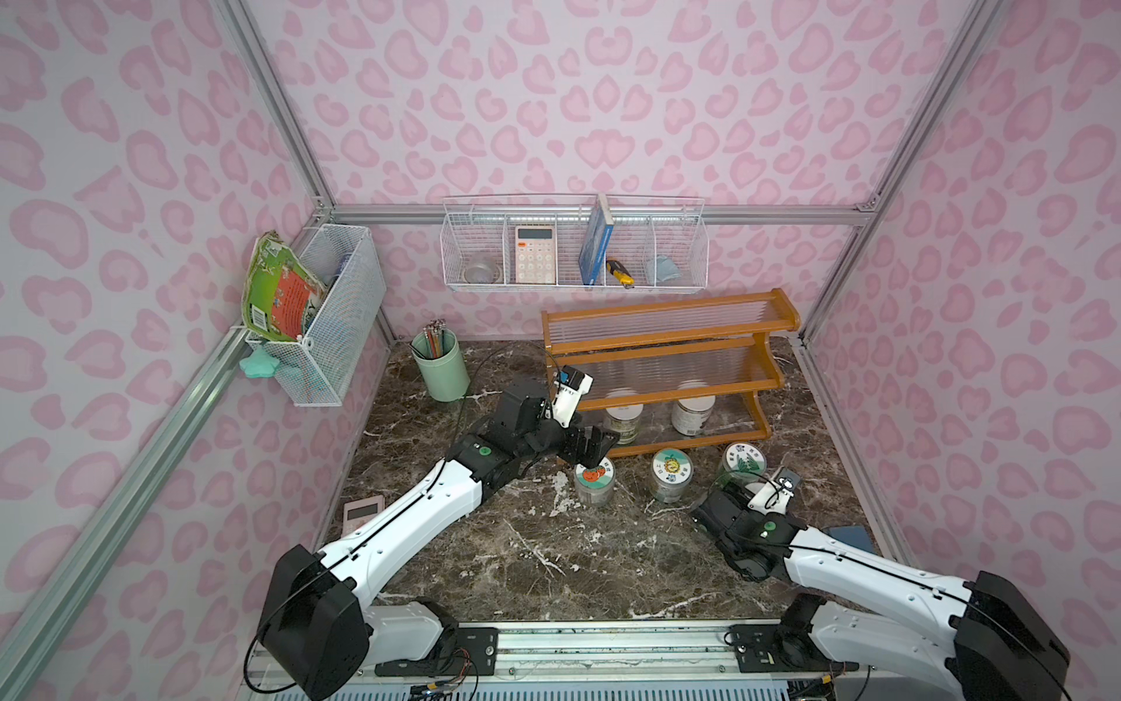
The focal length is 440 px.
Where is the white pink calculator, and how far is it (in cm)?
(536, 261), 96.1 cm
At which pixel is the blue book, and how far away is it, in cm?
(599, 233), 87.3 cm
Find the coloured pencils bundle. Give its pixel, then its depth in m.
(434, 329), 1.008 m
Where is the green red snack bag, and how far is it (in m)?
(281, 298), 0.751 m
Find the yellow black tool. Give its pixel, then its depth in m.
(620, 274), 0.948 m
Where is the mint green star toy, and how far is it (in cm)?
(259, 363), 63.7 cm
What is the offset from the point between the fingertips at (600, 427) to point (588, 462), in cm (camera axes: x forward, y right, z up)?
-8.8, -2.4, -4.4
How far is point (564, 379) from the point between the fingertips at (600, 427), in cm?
14.3
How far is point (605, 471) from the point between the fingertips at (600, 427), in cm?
14.3
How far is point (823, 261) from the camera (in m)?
1.090
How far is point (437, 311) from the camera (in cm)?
120.7
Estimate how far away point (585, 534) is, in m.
0.884
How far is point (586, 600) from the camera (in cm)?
80.4
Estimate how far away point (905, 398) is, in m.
0.923
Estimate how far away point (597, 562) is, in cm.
84.8
